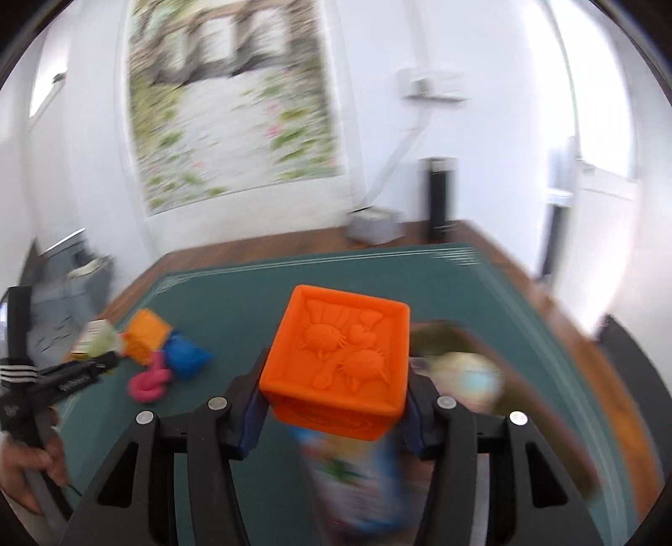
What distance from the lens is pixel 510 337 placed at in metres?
0.278

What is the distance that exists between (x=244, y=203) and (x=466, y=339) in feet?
2.197

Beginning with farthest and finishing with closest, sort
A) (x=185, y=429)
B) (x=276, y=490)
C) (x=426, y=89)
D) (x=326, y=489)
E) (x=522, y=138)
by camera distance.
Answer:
1. (x=522, y=138)
2. (x=426, y=89)
3. (x=276, y=490)
4. (x=326, y=489)
5. (x=185, y=429)

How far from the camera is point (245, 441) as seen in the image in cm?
6.5

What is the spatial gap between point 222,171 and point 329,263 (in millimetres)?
436

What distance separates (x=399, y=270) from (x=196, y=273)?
0.463m

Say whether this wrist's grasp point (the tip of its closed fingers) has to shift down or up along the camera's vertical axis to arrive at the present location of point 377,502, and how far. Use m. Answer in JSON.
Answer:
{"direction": "down", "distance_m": 0.094}

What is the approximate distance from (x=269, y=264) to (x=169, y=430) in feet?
1.646

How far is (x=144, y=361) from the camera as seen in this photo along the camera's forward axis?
29.5cm

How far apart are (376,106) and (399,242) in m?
0.367

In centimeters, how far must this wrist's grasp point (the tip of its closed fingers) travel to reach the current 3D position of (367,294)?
28.7

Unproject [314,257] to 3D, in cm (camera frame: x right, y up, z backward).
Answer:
(-3.4, 6.2, -54.7)

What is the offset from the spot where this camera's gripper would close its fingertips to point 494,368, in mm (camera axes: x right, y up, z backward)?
(142, -35, -55)

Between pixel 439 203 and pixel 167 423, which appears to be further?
pixel 439 203

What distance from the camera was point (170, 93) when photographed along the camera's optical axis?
0.493m

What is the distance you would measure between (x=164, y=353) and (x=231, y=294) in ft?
0.630

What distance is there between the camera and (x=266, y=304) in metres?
0.417

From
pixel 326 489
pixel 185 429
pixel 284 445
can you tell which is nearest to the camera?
pixel 185 429

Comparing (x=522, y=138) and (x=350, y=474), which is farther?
(x=522, y=138)

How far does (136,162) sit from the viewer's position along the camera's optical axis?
0.593 m

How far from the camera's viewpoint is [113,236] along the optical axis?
0.743 meters

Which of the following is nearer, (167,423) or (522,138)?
(167,423)

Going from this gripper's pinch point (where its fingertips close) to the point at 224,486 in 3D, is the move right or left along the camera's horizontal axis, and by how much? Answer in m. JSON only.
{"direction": "left", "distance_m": 0.026}

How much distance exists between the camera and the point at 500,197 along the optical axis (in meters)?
0.632

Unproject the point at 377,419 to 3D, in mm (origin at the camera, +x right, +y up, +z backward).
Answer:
(17, -49, -85)

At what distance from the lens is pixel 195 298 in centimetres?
46.1

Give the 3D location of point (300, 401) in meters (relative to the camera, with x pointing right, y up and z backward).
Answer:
(-0.011, -0.042, -0.086)
